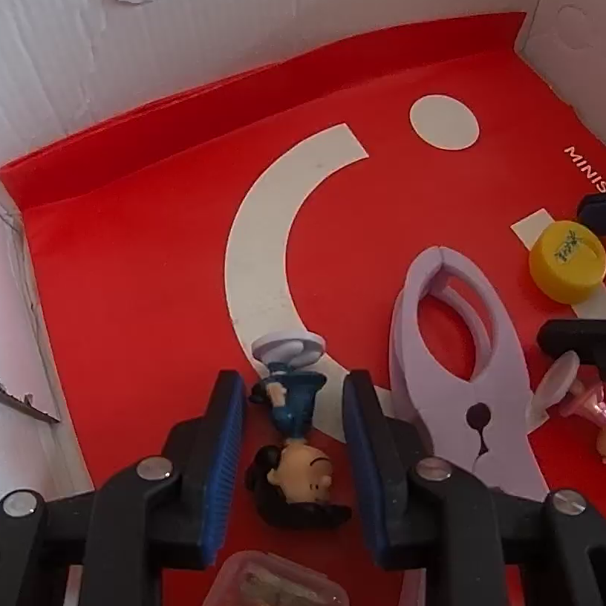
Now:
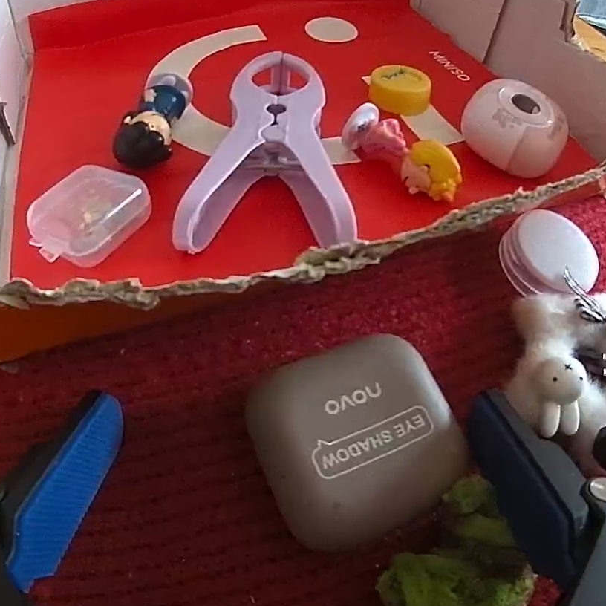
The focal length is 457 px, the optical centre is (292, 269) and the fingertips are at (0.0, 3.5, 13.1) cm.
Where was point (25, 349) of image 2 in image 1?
out of view
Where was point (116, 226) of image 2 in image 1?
out of view
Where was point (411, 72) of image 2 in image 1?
[582, 237]
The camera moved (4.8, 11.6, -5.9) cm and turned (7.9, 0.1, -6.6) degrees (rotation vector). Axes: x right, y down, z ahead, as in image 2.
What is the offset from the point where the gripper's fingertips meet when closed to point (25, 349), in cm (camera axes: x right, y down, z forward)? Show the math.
In image 1: out of view, so can't triangulate
Depth by eye: about 11.2 cm
Right of the camera: about -7.5 cm
Down from the camera: about 2.3 cm
From the fingertips = (right, down, depth) - fingertips = (-7.5, 2.3, 11.2) - (0.0, 3.5, 13.1) = (-7.5, -1.2, -1.9) cm
Would closing now pinch that exact spot? no
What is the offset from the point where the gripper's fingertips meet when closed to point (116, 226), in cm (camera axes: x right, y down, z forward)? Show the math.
In image 1: out of view, so can't triangulate
Depth by eye: about 13.0 cm
Right of the camera: about -5.3 cm
Down from the camera: about -1.3 cm
From the fingertips = (right, down, depth) - fingertips = (-5.3, -1.3, 13.0) - (0.0, 3.5, 13.1) = (-5.3, -4.8, -0.1) cm
Would closing now pinch that exact spot? no
